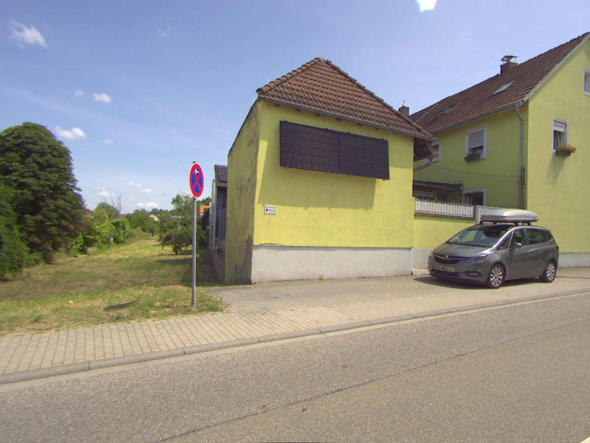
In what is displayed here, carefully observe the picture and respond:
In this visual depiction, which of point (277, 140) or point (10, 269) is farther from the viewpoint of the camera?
point (10, 269)

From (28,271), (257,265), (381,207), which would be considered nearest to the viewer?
(257,265)

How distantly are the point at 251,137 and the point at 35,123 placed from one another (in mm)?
32348

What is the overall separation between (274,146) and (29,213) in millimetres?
30710

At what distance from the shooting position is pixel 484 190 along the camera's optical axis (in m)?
15.5

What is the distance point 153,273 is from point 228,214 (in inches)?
473

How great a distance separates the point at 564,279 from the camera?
10.8 meters

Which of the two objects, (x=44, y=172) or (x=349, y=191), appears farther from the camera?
(x=44, y=172)

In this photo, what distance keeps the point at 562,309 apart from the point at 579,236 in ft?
36.8

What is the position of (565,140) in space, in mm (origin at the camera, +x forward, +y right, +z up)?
(15118, 11325, 3263)

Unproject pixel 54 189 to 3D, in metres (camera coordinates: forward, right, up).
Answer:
(32.56, -21.49, 2.77)

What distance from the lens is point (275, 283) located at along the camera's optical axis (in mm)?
9003

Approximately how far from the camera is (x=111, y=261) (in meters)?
33.7

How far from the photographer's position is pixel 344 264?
10.1m

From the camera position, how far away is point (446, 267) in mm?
9693

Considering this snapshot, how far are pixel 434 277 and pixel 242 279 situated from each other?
17.6 feet

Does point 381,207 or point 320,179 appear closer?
point 320,179

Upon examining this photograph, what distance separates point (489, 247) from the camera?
9660 millimetres

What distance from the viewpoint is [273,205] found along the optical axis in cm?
915

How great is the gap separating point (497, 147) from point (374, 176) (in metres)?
7.67

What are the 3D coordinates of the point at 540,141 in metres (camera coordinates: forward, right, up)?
(14.27, 9.67, 3.02)

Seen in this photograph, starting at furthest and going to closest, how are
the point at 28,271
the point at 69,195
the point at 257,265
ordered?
the point at 69,195, the point at 28,271, the point at 257,265

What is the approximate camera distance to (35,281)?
21.1 m
